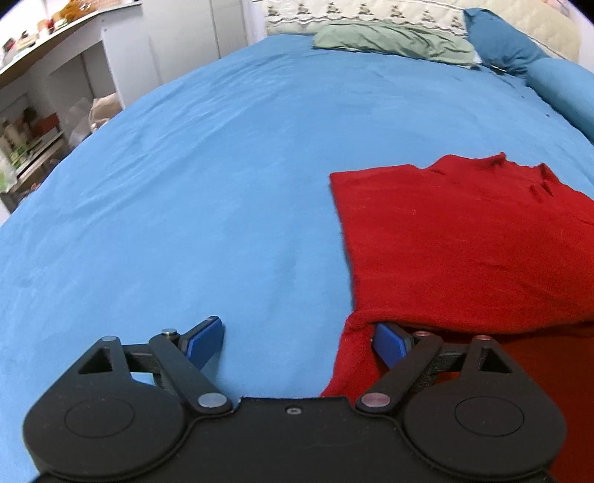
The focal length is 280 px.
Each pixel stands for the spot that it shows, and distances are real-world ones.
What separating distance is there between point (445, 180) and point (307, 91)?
30.1cm

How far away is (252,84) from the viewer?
1.483ft

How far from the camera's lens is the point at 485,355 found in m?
0.08

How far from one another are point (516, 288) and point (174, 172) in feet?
1.03

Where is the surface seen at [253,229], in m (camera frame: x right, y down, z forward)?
(-0.030, -0.019, 0.195)

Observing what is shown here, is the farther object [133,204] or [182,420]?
[133,204]

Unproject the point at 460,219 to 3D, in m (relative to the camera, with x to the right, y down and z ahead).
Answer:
(0.127, -0.029, 0.184)

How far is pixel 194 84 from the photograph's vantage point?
1.618 feet

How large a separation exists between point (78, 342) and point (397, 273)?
21.4 centimetres

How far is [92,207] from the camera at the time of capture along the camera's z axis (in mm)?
233

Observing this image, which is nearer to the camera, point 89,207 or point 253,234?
point 253,234

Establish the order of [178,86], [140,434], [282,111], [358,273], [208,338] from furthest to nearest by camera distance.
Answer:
1. [178,86]
2. [282,111]
3. [358,273]
4. [208,338]
5. [140,434]

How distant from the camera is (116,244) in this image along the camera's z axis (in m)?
0.20

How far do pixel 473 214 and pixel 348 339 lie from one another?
0.481 ft

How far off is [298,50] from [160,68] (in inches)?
18.52

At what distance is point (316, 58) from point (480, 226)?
699 mm

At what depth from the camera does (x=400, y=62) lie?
0.62 m

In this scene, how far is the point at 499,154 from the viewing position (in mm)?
247

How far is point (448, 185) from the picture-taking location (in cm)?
21.3

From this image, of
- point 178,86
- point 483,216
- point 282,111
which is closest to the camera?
point 483,216

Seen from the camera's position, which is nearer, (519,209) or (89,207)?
(519,209)

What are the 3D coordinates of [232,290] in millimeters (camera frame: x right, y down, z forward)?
(-38, 20, 162)

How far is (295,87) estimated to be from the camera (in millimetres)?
424
